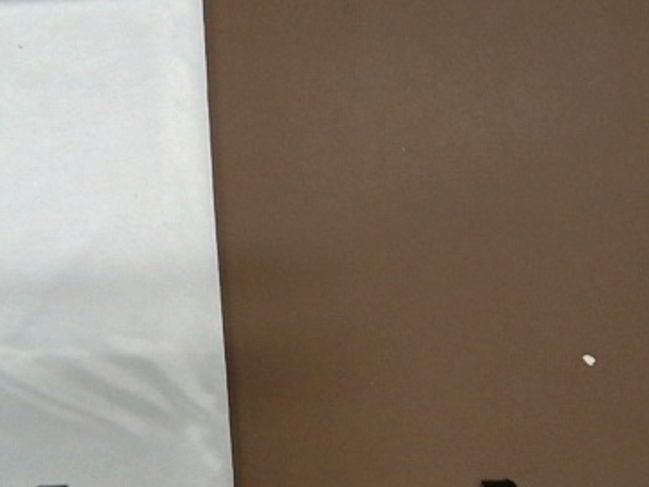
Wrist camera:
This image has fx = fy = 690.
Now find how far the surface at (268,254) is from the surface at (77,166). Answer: 171 millimeters
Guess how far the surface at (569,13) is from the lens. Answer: 551 millimeters
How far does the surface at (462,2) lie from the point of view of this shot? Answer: 550 millimeters
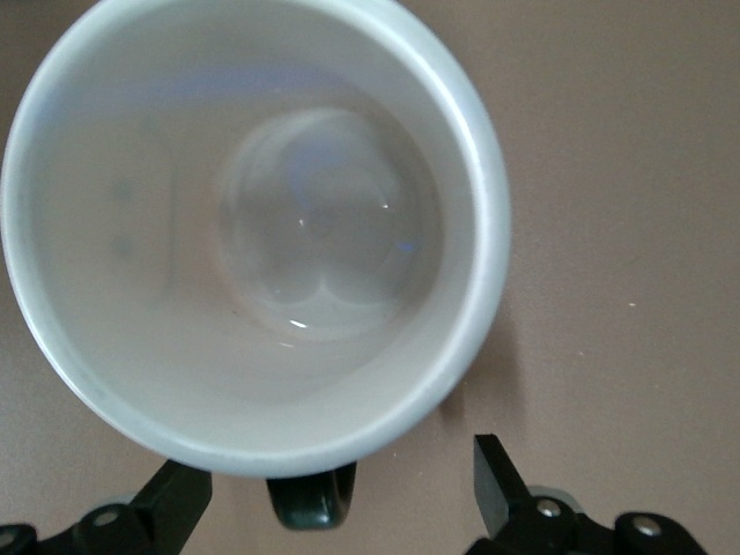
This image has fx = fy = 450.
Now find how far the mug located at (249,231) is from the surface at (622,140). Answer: 141 millimeters
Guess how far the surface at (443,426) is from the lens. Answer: 177 millimeters
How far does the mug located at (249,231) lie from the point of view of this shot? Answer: 170 millimeters
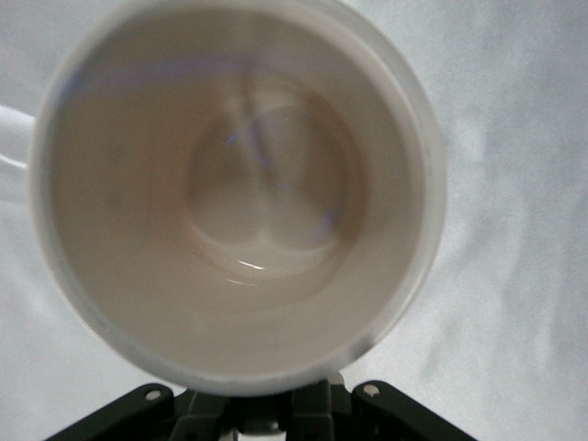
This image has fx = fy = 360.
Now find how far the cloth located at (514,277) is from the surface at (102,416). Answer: 217 millimeters
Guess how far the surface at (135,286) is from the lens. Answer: 102 millimeters
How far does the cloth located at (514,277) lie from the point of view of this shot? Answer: 210 millimeters
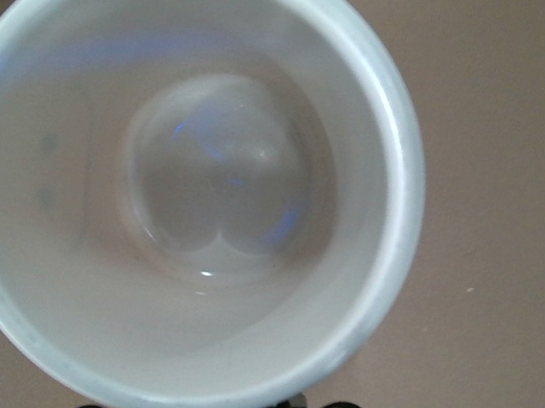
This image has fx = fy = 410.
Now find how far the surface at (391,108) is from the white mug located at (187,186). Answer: 110 millimeters
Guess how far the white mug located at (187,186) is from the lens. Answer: 170 millimeters
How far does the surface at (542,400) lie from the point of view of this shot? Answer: 180 millimeters
